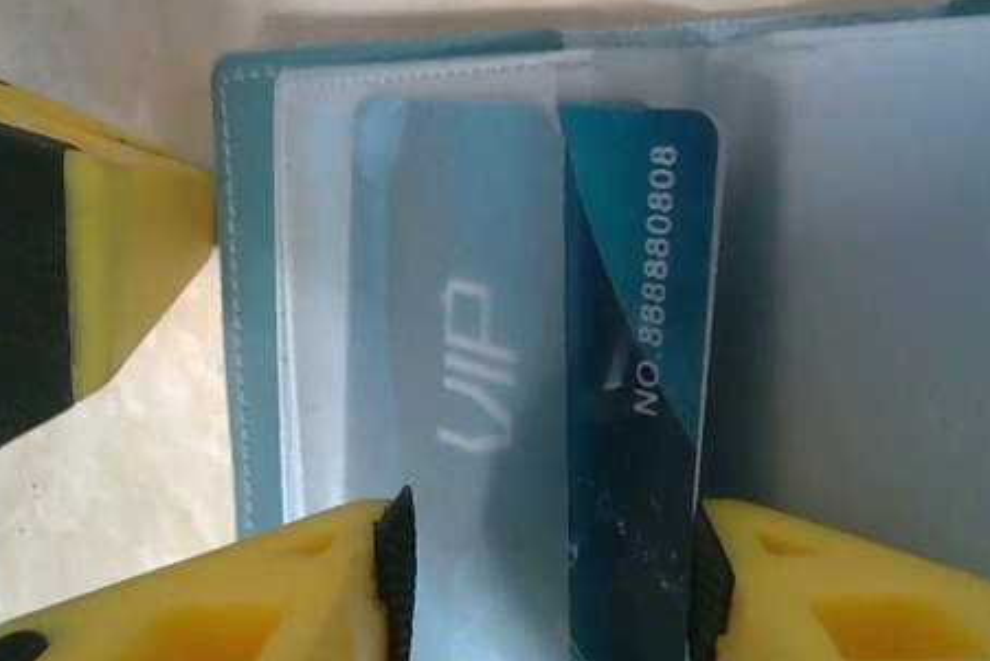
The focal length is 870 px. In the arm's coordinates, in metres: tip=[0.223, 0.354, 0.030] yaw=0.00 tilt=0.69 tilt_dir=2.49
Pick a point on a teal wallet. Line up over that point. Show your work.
Teal wallet: pixel (242, 317)
Where the gripper would land: (564, 531)
Gap right in the image ≈ -0.059 m
Gap up in the image ≈ 0.018 m
Image right, in the arm's axes = (cos(yaw), sin(yaw)) = (cos(0.00), sin(0.00)) = (1.000, 0.000)
Image up, in the arm's axes = (-sin(yaw), cos(yaw)) = (0.000, 1.000)
Move = gap right × image right + gap up × image up = -0.059 × (1.000, 0.000) + 0.018 × (0.000, 1.000) = (-0.059, 0.018) m
Target = tip + move = (0.223, 0.354) + (-0.059, 0.018) = (0.164, 0.372) m
Distance to move = √((-0.059)² + 0.018²) = 0.062 m
Lined up already (within 0.02 m)? 0.062 ≥ 0.02, so no
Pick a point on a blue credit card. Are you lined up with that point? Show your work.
Blue credit card: pixel (635, 317)
Where the gripper would land: (564, 531)
Gap right in the image ≈ 0.009 m
Gap up in the image ≈ 0.025 m
Image right, in the arm's axes = (cos(yaw), sin(yaw)) = (cos(0.00), sin(0.00)) = (1.000, 0.000)
Image up, in the arm's axes = (-sin(yaw), cos(yaw)) = (0.000, 1.000)
Move = gap right × image right + gap up × image up = 0.009 × (1.000, 0.000) + 0.025 × (0.000, 1.000) = (0.009, 0.025) m
Target = tip + move = (0.223, 0.354) + (0.009, 0.025) = (0.232, 0.379) m
Distance to move = √(0.009² + 0.025²) = 0.027 m
Lined up (within 0.02 m)? 0.027 ≥ 0.02, so no
